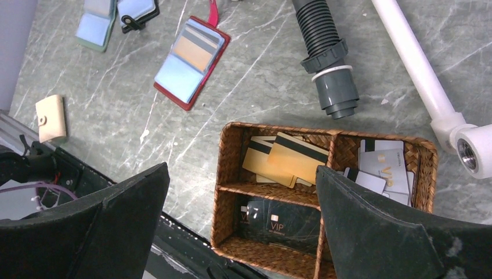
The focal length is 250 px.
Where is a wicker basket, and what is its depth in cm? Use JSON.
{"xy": [281, 260], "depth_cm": 35.7}
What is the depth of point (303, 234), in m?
0.380
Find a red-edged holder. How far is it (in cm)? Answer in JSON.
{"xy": [185, 106], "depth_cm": 47.7}
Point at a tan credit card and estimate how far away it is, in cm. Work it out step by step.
Location: (294, 156)
Edges: (291, 173), (304, 142)
Apparent size = √((304 - 291)² + (173 - 142)²) = 34 px
True size ≈ 5.3 cm
Depth = focal length · true size / apparent size = 250 · 5.3 / 34 = 39.0 cm
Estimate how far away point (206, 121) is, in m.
0.466
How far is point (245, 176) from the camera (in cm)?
42.8
